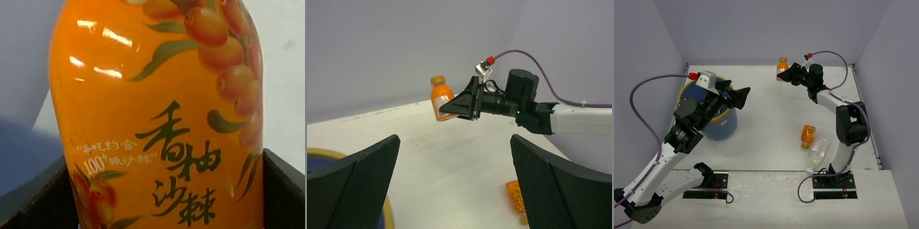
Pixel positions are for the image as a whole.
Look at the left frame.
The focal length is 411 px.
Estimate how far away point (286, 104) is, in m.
0.353
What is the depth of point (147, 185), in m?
0.104
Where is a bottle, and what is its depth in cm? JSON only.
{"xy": [158, 123], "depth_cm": 9.8}
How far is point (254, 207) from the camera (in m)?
0.119
